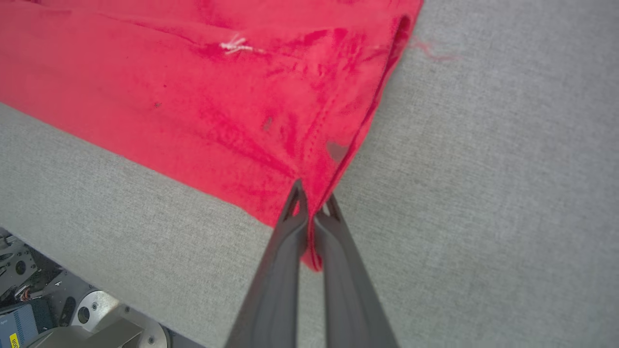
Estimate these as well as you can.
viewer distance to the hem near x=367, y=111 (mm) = 146
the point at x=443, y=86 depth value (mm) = 148
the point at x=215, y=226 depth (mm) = 156
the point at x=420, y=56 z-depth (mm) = 150
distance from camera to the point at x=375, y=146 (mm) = 147
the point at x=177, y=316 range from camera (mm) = 166
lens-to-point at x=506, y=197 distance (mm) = 140
